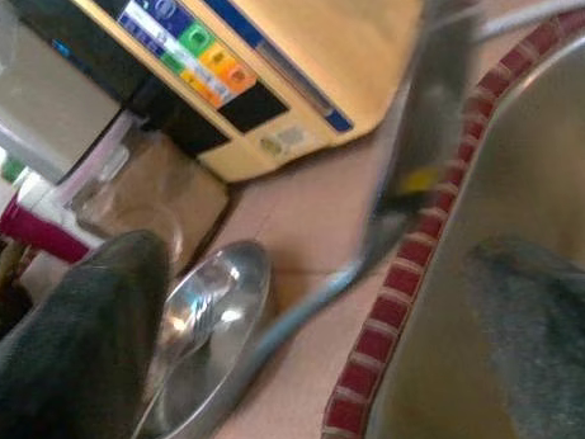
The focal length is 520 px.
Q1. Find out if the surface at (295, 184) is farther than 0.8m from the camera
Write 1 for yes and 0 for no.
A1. 0

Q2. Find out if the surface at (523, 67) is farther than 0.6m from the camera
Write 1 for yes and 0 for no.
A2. 0

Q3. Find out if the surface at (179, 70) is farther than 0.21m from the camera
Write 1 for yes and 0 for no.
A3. 1

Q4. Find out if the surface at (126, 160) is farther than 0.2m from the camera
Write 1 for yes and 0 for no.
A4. 1

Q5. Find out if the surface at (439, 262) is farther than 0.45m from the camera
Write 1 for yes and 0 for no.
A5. 0

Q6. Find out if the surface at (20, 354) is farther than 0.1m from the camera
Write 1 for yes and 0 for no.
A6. 0

